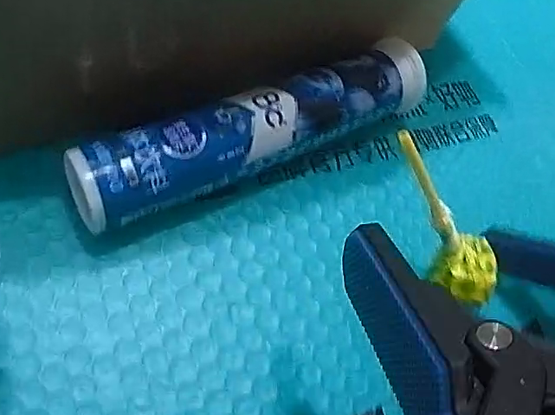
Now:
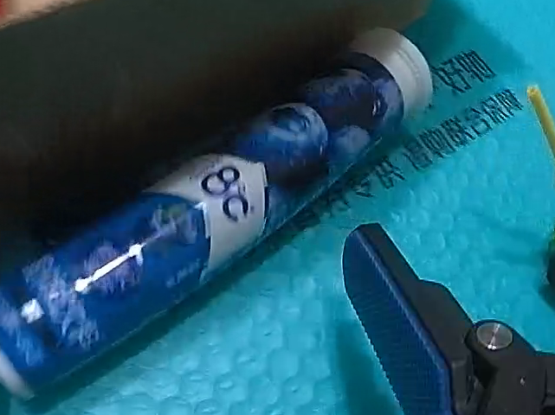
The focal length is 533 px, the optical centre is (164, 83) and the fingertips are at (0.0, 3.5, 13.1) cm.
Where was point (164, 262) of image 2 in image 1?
[220, 141]
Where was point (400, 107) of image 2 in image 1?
[399, 90]
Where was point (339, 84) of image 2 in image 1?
[357, 63]
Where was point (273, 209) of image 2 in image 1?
[299, 129]
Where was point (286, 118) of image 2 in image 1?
[316, 74]
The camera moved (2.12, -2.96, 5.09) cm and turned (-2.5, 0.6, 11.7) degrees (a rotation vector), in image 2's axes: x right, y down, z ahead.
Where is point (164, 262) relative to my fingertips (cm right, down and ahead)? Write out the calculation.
Same point in image 1: (220, 141)
Lens distortion: small
Without the rotation = (220, 141) rotated by (2.5, -0.6, -11.7) degrees = (222, 106)
Parallax in y = 106 − 262 = -156 px
Pixels from centre = 106 − 83 = 23 px
Depth = (focal length × move down − pixels from centre × move ahead) / parallax = (533 × (-2.96) − 23 × 5.09) / (-156) = (-1577.68 − 117.07) / (-156) = -1694.75 / (-156) = 10.9 cm
Right of the camera = (x − centre x) × depth / focal length = (164 − 164) × 10.9 / 533 = 0.0 cm
Down from the camera = (y − centre y) × depth / focal length = (262 − 83) × 10.9 / 533 = 3.7 cm
Offset = (right, down, depth) − fingertips = (0.0, 3.7, 10.9) − (0.0, 3.5, 13.1) = (0.0, 0.2, -2.2) cm
Between the fingers? yes
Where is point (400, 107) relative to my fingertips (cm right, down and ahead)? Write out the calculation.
Same point in image 1: (399, 90)
Lens distortion: large, but it mostly cancels out here
Without the rotation = (399, 90) rotated by (2.5, -0.6, -11.7) degrees = (387, 20)
Parallax in y = 20 − 107 = -87 px
Pixels from centre = 20 − 83 = -63 px
Depth = (focal length × move down − pixels from centre × move ahead) / parallax = (533 × (-2.96) − (-63) × 5.09) / (-87) = (-1577.68 − (-320.67)) / (-87) = -1257.01 / (-87) = 14.4 cm
Right of the camera ≈ 6.9 cm
Down from the camera ≈ 0.7 cm
Offset = (right, down, depth) − fingertips = (6.9, 0.7, 14.4) − (0.0, 3.5, 13.1) = (6.9, -2.8, 1.3) cm
Between the fingers? no
